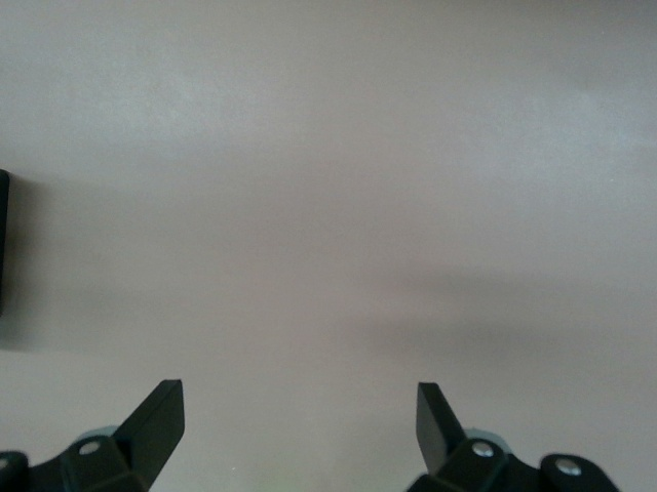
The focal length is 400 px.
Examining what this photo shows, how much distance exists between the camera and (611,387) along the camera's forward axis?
2.012 feet

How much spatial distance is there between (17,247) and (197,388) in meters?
0.321

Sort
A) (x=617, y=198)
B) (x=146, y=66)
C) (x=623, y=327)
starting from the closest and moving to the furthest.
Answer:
(x=146, y=66)
(x=617, y=198)
(x=623, y=327)

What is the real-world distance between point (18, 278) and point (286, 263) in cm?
37.9

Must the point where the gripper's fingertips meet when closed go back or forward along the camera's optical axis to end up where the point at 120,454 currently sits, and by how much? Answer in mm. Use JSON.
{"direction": "back", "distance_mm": 52}

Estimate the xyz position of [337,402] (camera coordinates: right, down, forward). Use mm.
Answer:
(9, 237, 606)

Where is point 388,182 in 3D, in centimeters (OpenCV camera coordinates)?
(7.9, -8.9, 54.5)

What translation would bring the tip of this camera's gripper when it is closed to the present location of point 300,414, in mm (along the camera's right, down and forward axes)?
(-37, 197, 444)

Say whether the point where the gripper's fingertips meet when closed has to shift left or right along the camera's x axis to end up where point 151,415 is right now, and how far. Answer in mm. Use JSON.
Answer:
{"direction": "left", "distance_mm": 46}

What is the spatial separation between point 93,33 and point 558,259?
2.291ft

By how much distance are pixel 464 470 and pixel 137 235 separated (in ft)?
1.800

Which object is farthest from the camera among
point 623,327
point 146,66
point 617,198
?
point 623,327

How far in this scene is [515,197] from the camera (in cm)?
55.3

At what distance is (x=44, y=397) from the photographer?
59.1cm

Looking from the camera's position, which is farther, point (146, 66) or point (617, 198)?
point (617, 198)

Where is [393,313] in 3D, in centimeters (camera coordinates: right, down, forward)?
(9.1, 9.6, 58.1)

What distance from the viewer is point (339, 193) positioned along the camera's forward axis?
545 millimetres

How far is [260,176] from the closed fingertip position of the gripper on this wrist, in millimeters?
415

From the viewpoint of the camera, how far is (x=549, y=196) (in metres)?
0.554

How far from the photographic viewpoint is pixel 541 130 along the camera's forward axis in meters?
0.536

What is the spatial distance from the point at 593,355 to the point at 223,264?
0.573 metres

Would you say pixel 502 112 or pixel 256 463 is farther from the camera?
pixel 256 463

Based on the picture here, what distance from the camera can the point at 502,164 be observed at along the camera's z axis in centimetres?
54.4

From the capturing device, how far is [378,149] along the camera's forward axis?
53.6 cm

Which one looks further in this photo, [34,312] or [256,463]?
[256,463]

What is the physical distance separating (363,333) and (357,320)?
23 mm

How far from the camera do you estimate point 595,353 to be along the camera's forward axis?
23.67 inches
